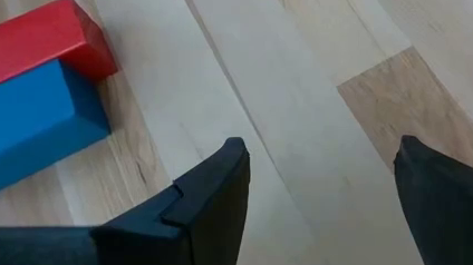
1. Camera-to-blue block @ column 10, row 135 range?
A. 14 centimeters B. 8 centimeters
A. 14 centimeters
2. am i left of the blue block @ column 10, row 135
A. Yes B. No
B. No
